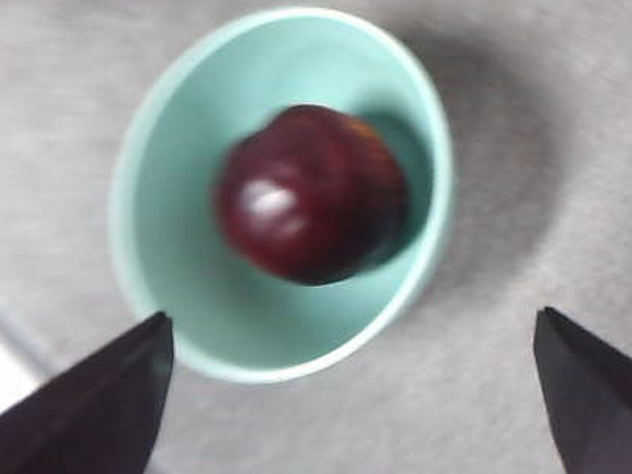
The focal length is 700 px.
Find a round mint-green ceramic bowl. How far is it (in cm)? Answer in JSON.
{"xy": [248, 326], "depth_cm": 24.1}
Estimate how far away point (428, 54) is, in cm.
27.2
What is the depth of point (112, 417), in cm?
9.8
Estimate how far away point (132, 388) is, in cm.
10.3
